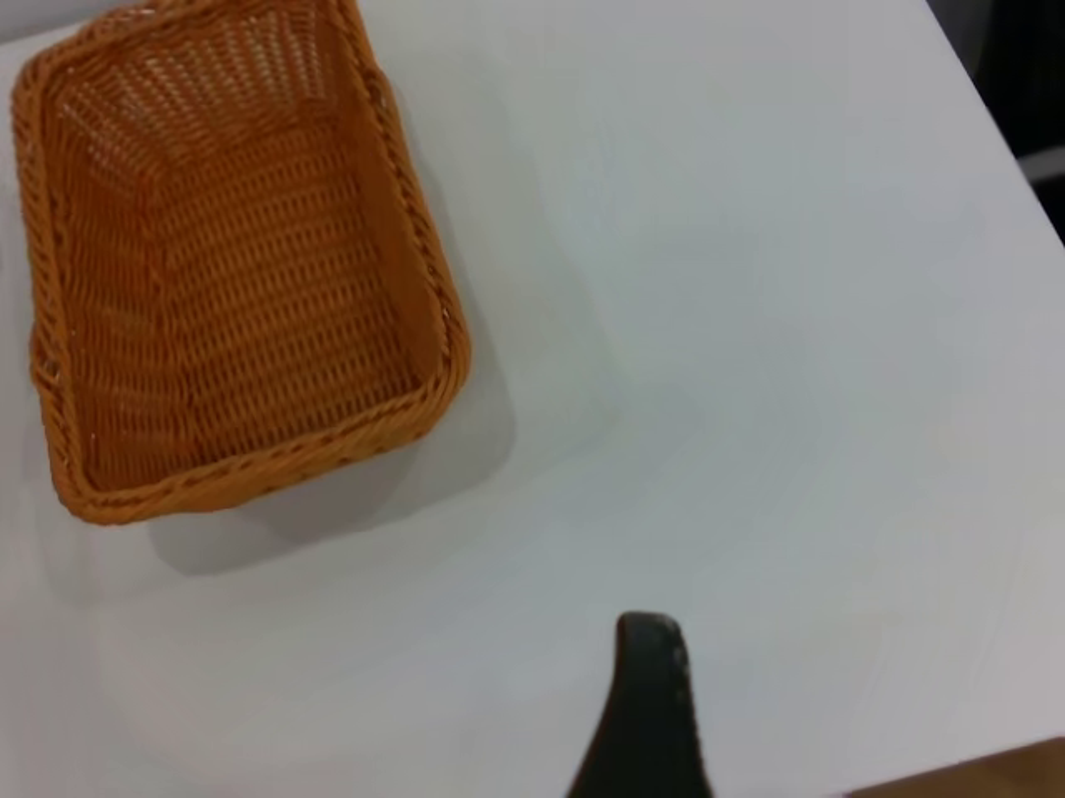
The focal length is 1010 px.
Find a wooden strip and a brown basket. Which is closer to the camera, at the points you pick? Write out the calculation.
Wooden strip: at (980, 773), depth ≈ 43.6 cm
Brown basket: at (233, 283), depth ≈ 59.4 cm
Comparison: 43.6 < 59.4
Closer to the camera: wooden strip
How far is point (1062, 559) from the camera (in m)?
0.466
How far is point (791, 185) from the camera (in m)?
0.566
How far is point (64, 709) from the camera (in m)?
0.506
